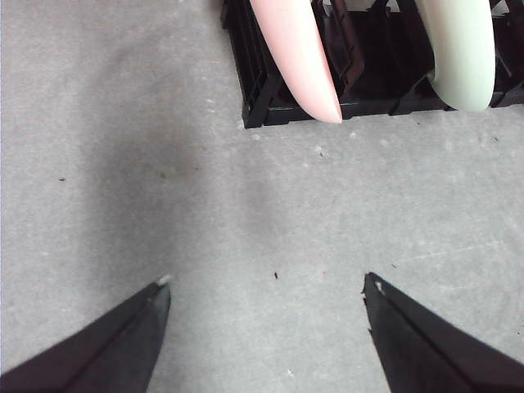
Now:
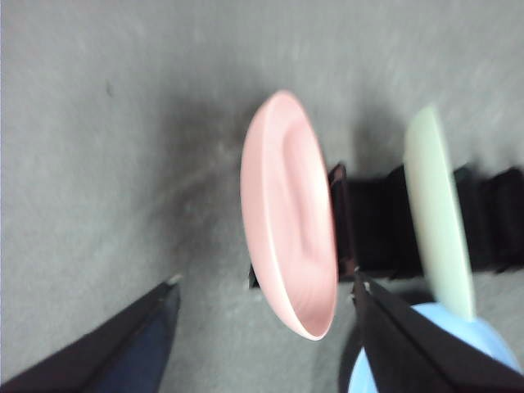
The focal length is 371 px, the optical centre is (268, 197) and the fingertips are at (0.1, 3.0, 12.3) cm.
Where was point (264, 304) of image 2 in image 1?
[263, 144]
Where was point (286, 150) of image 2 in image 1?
out of view
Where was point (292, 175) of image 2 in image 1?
out of view
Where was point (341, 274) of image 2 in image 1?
[342, 95]
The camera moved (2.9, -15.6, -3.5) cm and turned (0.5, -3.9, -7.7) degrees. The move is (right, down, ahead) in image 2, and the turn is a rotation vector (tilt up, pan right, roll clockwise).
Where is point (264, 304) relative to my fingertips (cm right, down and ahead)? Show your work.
Same point in image 1: (263, 144)
Lens distortion: small
With the camera's turn undone = (263, 144) rotated by (-0.5, 3.9, 7.7) degrees = (295, 149)
Parallax in y = 149 - 304 = -155 px
Pixels from centre = 149 - 197 = -48 px
Depth = (focal length * move down - pixels from centre * move ahead) / parallax = (371 * (-15.6) - (-48) * (-3.5)) / (-155) = (-5787.6 - 168) / (-155) = -5955.6 / (-155) = 38.4 cm
Right of the camera = (x - centre x) * depth / focal length = (264 - 268) * 38.4 / 371 = -0.4 cm
Down from the camera = (y - centre y) * depth / focal length = (304 - 197) * 38.4 / 371 = 11.1 cm
Offset = (right, down, depth) - fingertips = (-0.4, 11.1, 38.4) - (0.1, 3.0, 12.3) = (-0.5, 8.1, 26.1) cm
Between the fingers? no
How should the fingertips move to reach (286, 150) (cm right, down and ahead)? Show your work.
Same point in image 1: out of view, so can't triangulate
Estimated depth ~ 37.2 cm
Right of the camera = (x - centre x) * depth / focal length = (286 - 268) * 37.2 / 371 = 1.8 cm
Down from the camera = (y - centre y) * depth / focal length = (150 - 197) * 37.2 / 371 = -4.7 cm
Offset = (right, down, depth) - fingertips = (1.8, -4.7, 37.2) - (0.1, 3.0, 12.3) = (1.7, -7.7, 24.9) cm
Between the fingers? no
